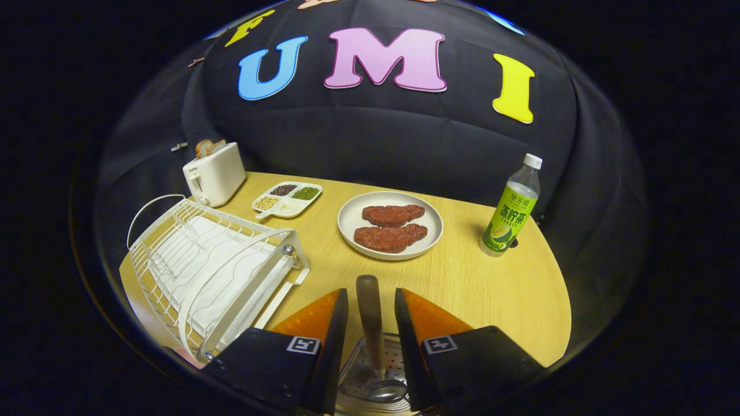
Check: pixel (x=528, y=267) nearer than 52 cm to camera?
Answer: Yep.
